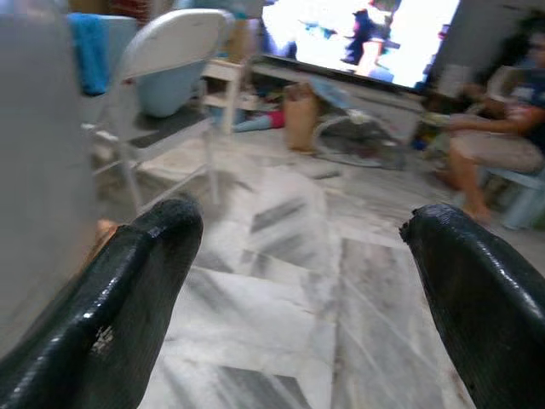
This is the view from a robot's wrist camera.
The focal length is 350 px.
Prompt: Give the depth of the point at (345, 308) relative to the camera. [inches] Just the number.
Response: 44.7

Prompt: Is the point at (227, 347) farther from the camera than the point at (128, 306), or is it the other way around?
Response: point at (227, 347)

Prompt: what is distance of the point at (355, 371) to the camera
[inches] Just the number.
Response: 37.7

Prompt: Compute the depth of the point at (157, 52) in camera coordinates. [inches] Just the number.
Response: 34.4

